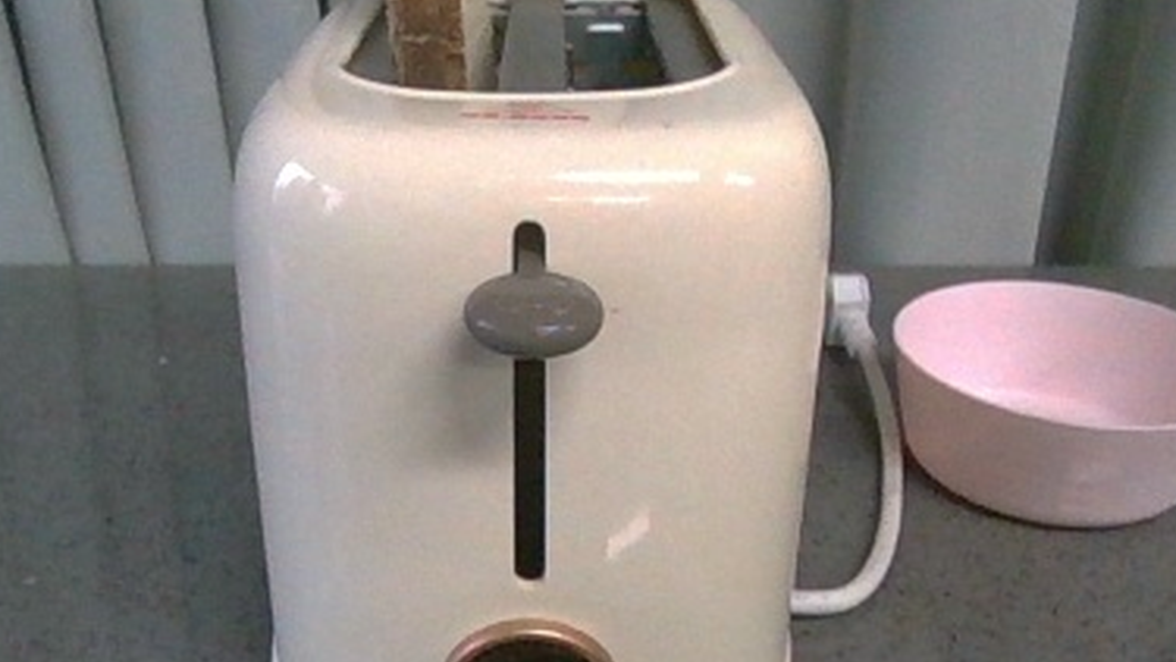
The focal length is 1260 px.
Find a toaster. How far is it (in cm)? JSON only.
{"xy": [534, 299], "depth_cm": 21.5}
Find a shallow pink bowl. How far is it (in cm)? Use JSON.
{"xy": [1133, 378], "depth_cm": 46.2}
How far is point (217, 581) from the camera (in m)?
0.39
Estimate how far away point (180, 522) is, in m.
0.42
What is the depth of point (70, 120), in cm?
58.9
